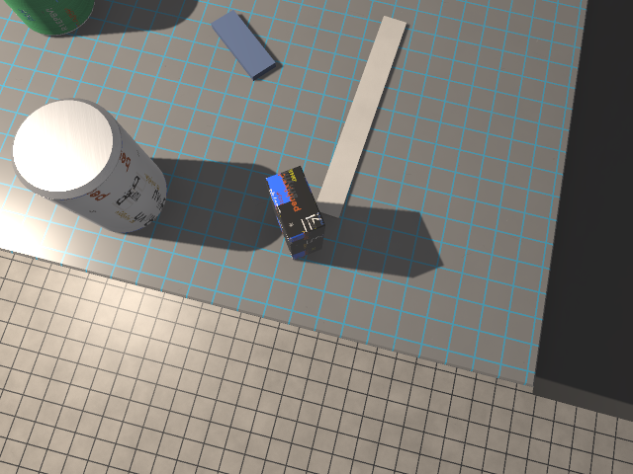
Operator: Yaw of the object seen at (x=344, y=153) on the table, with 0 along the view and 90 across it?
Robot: 14°
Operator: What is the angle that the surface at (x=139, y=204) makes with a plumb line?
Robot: 0°
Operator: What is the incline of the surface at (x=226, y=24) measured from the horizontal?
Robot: 0°
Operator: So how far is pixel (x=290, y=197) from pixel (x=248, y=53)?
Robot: 19.5 centimeters
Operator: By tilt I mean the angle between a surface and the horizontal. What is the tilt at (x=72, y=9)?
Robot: 90°
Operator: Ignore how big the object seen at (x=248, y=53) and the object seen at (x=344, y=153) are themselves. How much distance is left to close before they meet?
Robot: 8.3 centimeters
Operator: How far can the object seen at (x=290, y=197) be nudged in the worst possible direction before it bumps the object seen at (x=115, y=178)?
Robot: 9.8 centimeters
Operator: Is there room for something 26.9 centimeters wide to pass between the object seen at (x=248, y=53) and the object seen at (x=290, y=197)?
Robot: no
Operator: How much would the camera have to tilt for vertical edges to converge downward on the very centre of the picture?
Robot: 12°
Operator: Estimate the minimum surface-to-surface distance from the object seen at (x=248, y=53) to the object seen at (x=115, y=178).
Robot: 12.3 centimeters
